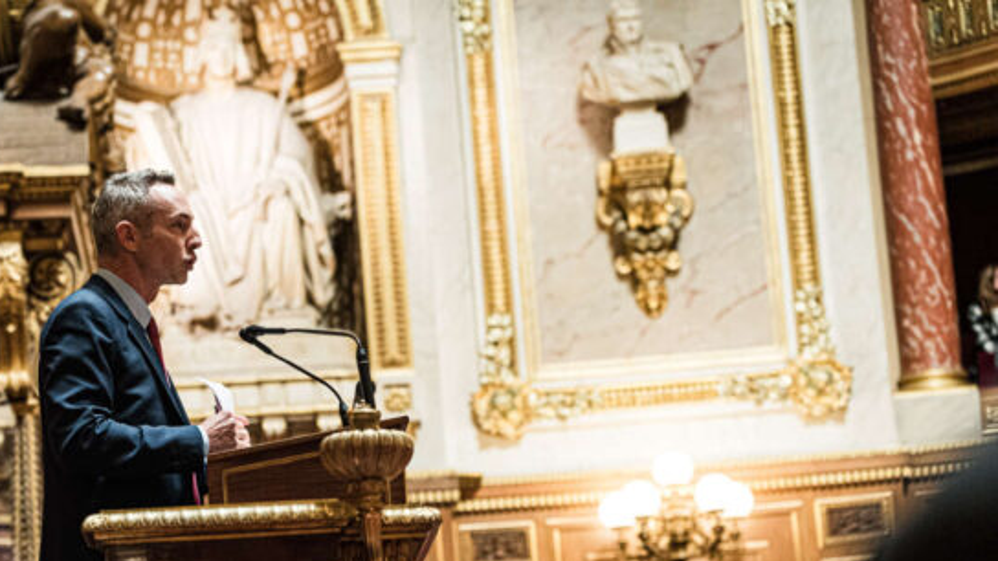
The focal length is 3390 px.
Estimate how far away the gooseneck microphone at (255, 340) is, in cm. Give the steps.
Opposite edges: (260, 325), (374, 408)
True size parallel to the image plane ~ 26.0 cm
Size in pixels = sqrt((374 - 260)**2 + (408 - 325)**2) = 141 px
Depth = focal length * true size / size in pixels = 3390 * 26.0 / 141 = 625.1 cm
